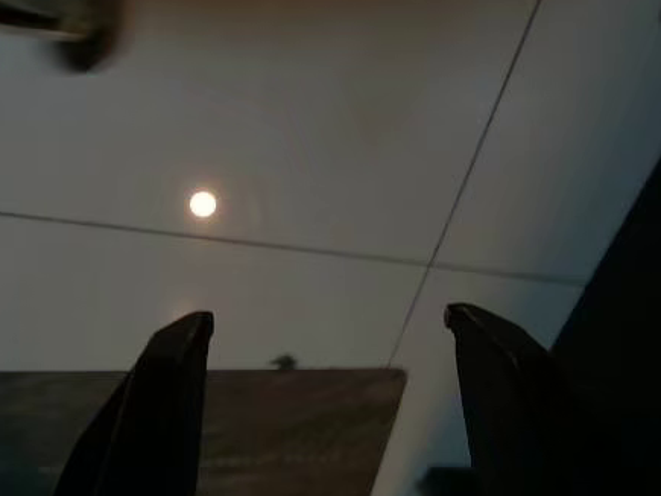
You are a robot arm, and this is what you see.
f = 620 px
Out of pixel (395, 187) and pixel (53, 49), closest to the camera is pixel (53, 49).
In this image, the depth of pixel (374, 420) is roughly 34.9 inches.
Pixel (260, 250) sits 27.3 inches from the camera.
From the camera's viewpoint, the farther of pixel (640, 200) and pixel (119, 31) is pixel (640, 200).
